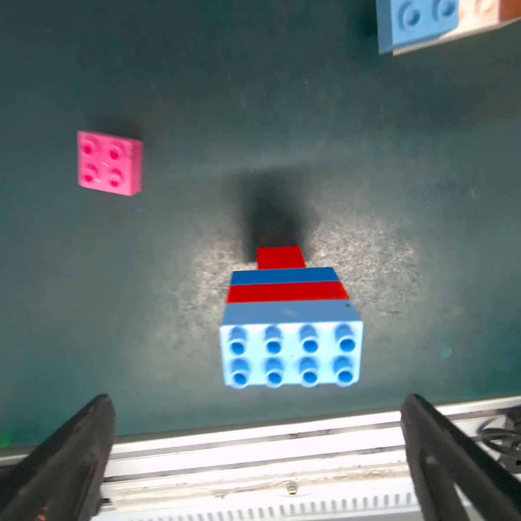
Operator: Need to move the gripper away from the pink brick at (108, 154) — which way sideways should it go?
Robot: right
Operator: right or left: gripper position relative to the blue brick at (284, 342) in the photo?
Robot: left
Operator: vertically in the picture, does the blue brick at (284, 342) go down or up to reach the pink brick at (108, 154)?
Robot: up
